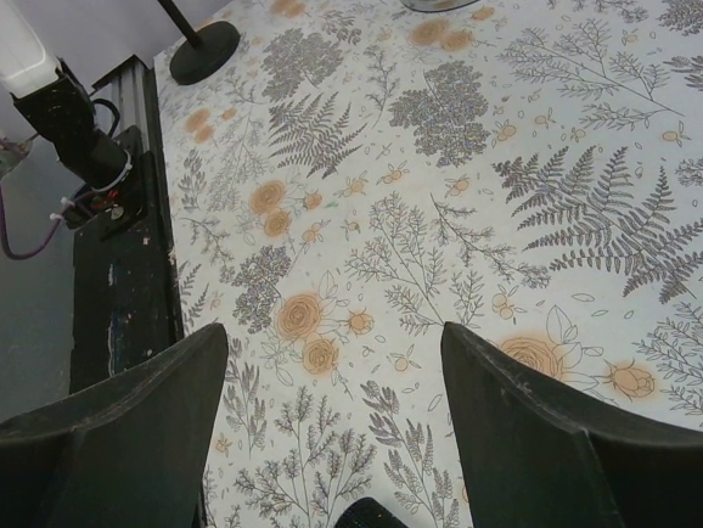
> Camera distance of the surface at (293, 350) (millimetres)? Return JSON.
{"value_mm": 362}
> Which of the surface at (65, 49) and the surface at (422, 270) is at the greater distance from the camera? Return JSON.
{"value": "surface at (65, 49)"}
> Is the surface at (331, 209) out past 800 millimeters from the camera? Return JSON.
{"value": false}
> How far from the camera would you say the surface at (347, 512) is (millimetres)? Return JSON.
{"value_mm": 253}
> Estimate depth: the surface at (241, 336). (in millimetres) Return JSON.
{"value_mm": 392}
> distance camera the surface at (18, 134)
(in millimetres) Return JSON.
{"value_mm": 817}
